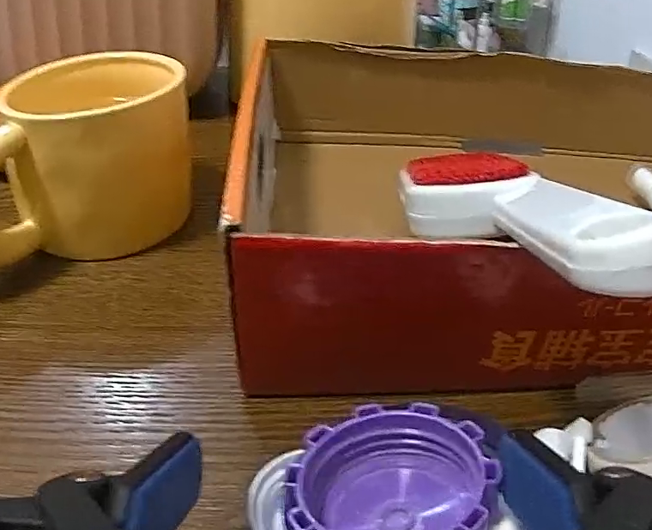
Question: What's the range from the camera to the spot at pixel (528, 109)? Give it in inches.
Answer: 15.9

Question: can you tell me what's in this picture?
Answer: a gripper's two fingertips are at the bottom near a purple round plastic piece, with an open box holding a white item with a red fuzzy pad behind it and a yellow mug off to the left, all on a brown table.

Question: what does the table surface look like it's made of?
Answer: it looks like dark brown wood, or something with a wood grain finish.

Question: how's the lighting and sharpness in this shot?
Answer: it's lit well enough to see everything, with a bright glare on the tabletop and a slightly soft, grainy look.

